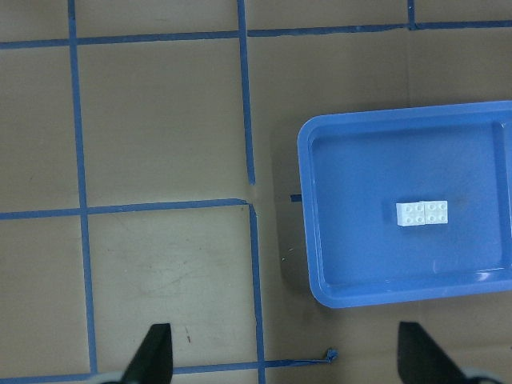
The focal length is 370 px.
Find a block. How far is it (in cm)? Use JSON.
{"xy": [410, 212], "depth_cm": 51.6}
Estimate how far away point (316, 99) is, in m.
0.53
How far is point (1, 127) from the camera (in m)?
0.52
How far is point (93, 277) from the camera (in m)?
0.53
